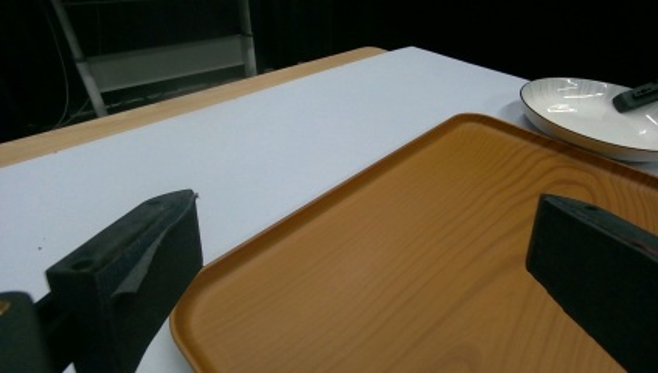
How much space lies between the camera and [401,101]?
45.0cm

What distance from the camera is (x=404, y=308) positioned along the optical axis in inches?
8.04

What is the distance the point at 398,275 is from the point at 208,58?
1.720 m

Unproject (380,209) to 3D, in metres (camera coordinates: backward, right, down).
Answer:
(-0.275, 0.042, 0.018)

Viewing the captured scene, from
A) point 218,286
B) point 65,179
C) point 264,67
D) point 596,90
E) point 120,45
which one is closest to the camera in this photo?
point 218,286

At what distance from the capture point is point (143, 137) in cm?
35.6

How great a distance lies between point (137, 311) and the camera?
63mm

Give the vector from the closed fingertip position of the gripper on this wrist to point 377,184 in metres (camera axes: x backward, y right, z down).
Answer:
(-0.187, 0.034, -0.010)

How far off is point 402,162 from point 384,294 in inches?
5.96

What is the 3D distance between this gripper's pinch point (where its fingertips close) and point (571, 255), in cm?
6.0

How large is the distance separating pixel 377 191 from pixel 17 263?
0.863ft

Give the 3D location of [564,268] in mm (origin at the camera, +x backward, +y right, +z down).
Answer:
(-78, 55, 19)

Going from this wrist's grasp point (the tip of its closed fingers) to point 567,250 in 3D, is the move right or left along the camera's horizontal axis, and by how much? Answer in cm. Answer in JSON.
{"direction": "right", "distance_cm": 4.5}

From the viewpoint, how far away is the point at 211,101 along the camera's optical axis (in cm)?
45.9

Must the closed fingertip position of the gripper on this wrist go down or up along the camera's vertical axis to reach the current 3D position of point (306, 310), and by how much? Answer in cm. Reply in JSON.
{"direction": "down", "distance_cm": 6.6}

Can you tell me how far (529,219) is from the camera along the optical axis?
26.9 centimetres

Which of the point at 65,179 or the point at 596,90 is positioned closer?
the point at 65,179

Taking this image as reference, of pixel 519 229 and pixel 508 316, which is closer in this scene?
pixel 508 316

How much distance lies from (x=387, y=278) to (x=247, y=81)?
16.28 inches

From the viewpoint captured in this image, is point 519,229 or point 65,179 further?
point 65,179

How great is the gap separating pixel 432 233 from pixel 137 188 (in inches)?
9.77

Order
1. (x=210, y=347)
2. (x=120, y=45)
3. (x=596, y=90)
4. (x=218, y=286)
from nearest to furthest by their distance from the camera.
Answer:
(x=210, y=347) < (x=218, y=286) < (x=596, y=90) < (x=120, y=45)

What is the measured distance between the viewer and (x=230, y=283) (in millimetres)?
214

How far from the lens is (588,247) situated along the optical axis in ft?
0.236

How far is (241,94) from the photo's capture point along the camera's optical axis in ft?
1.583

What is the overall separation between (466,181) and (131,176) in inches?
11.97

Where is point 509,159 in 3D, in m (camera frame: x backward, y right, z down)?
(-0.339, 0.183, -0.028)
